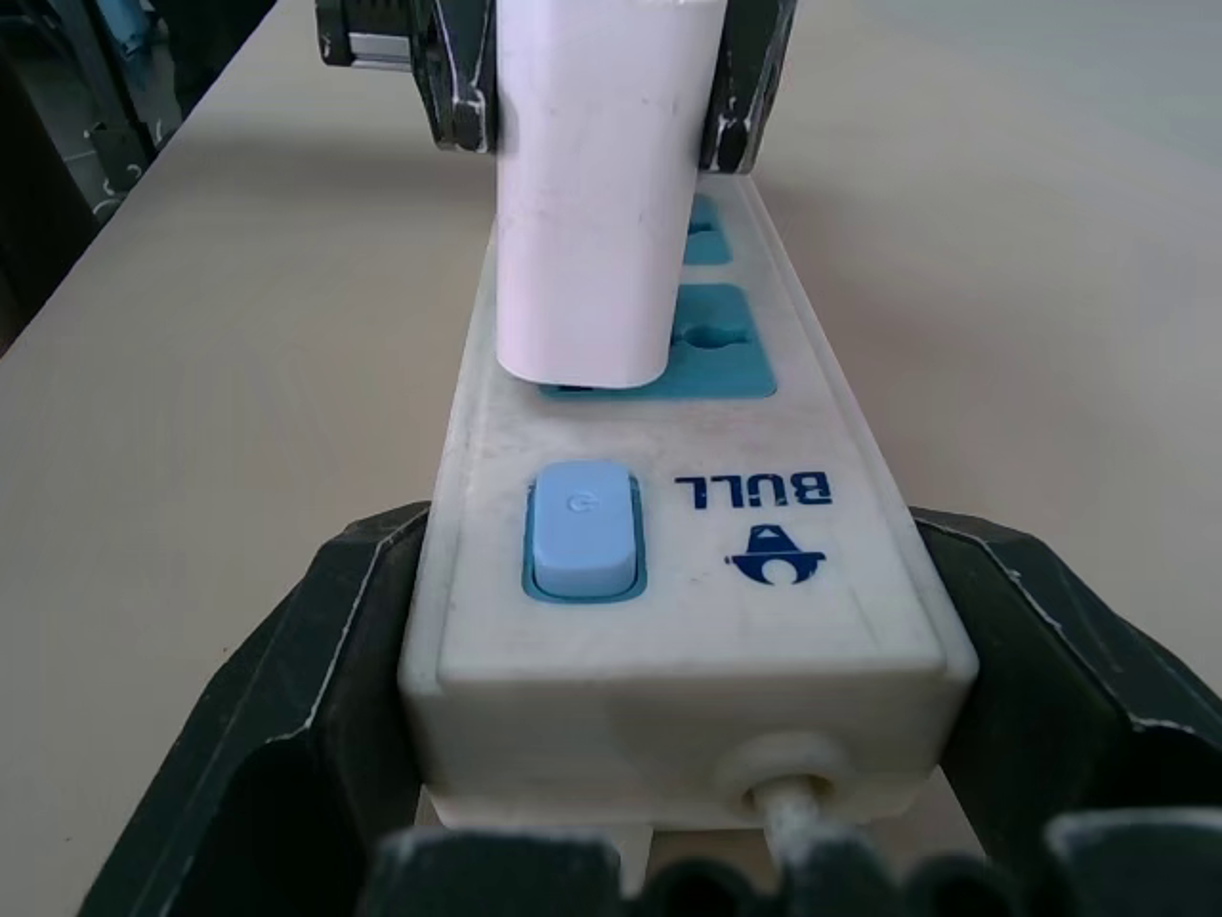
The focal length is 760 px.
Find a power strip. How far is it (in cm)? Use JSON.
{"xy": [766, 629], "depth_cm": 7.2}
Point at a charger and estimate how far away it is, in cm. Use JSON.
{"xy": [585, 211], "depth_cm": 8.2}
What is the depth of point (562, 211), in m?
0.082
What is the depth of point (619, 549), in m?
0.076
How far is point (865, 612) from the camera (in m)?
0.073
